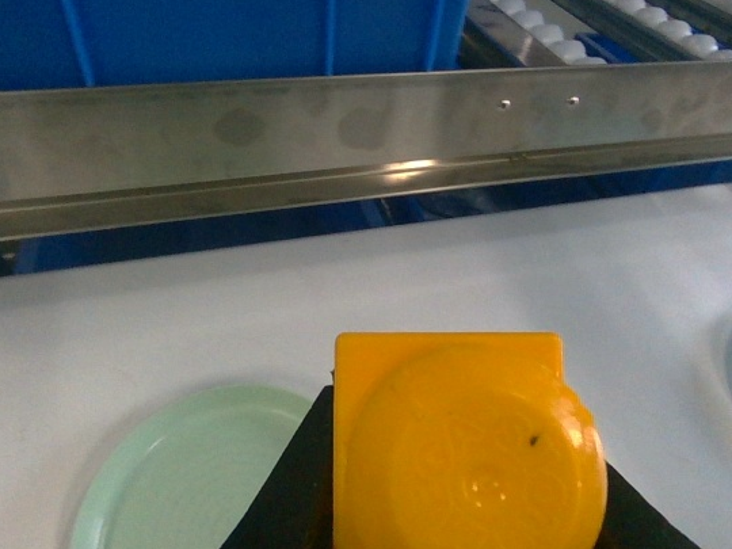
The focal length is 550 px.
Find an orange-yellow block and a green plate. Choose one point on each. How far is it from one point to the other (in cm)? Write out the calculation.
Orange-yellow block: at (469, 473), depth ≈ 6.4 cm
Green plate: at (178, 484), depth ≈ 34.3 cm
Gap in the image plane ≈ 16.9 cm
Depth gap = 34.3 - 6.4 = 27.9 cm
Straight-line distance = √(gap in the image plane² + depth gap²) = √(16.9² + 27.9²) = 32.6 cm
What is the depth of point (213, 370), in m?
0.399
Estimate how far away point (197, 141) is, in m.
0.326
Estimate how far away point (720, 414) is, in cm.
43.3
